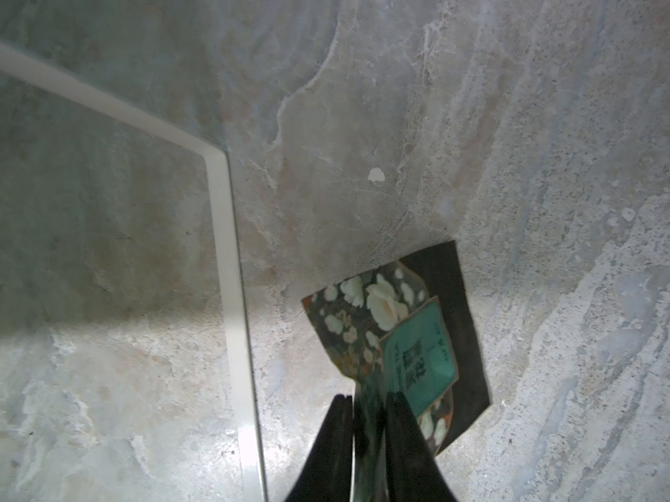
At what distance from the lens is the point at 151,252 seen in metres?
0.163

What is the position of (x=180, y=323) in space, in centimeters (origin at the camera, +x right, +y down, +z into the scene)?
(-8.2, 3.6, 16.1)

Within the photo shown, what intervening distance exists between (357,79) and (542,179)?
0.325ft

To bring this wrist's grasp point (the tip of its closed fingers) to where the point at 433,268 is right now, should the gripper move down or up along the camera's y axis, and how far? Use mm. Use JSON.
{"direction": "up", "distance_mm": 42}

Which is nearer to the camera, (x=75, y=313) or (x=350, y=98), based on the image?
(x=350, y=98)

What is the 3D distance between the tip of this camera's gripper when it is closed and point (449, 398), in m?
0.052

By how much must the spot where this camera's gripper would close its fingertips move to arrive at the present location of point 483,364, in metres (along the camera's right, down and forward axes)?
(0.062, 0.002, 0.036)

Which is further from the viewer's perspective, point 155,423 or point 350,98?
point 155,423

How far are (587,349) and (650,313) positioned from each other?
3.2cm

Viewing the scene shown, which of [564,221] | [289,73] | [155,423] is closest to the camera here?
[564,221]

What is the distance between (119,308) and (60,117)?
0.103 meters

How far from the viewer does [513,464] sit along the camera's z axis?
131 millimetres

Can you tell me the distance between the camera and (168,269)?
0.530ft

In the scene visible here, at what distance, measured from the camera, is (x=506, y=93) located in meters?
0.124

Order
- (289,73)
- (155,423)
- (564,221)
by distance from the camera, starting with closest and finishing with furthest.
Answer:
(564,221) < (289,73) < (155,423)

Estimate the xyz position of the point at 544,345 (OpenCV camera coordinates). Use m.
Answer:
(0.100, 0.042, 0.125)

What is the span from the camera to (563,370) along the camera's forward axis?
12.4 cm

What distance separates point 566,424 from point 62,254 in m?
0.276

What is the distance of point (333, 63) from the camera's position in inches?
5.48

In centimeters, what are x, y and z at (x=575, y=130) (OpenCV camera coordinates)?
(11.1, -5.2, 11.8)

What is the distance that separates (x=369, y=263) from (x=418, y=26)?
0.109 meters

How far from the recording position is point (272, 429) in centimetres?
15.4

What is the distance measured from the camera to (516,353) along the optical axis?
12.8 centimetres

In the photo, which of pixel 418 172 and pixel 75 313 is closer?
pixel 418 172

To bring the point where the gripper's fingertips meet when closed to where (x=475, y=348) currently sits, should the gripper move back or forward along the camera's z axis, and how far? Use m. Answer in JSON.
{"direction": "forward", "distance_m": 0.035}

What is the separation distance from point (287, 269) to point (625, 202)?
16.3cm

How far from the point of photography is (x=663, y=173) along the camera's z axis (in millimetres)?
112
